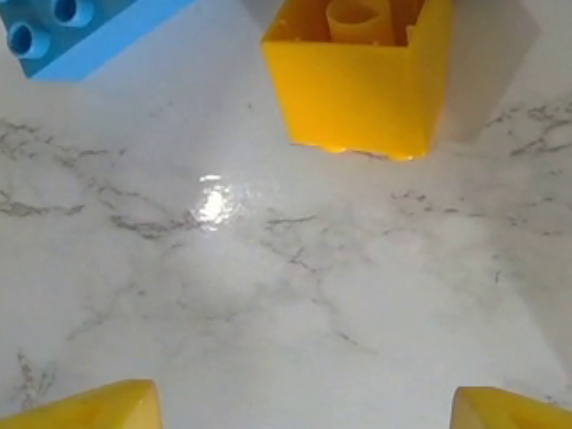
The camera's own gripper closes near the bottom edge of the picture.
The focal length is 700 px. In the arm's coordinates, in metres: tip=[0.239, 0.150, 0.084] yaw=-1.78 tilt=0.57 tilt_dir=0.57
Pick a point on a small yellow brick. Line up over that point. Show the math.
Small yellow brick: at (360, 66)
Spot straight below the gripper: (439, 298)
Offset right in the picture: about -0.009 m
Offset up in the picture: about 0.051 m
Picture right, in the arm's axes = (cos(yaw), sin(yaw)) = (cos(-1.78), sin(-1.78)) = (-0.208, -0.978)
Picture up, in the arm's axes = (-sin(yaw), cos(yaw)) = (0.978, -0.208)
Move = offset right * picture right + offset up * picture up = -0.009 * (-0.208, -0.978) + 0.051 * (0.978, -0.208) = (0.052, -0.002) m
New position = tip + move = (0.239, 0.150) + (0.052, -0.002) = (0.291, 0.148) m
Length of the move = sqrt(0.052^2 + (-0.002)^2) = 0.052 m
Lined up already (within 0.02 m)? 0.052 >= 0.02, so no
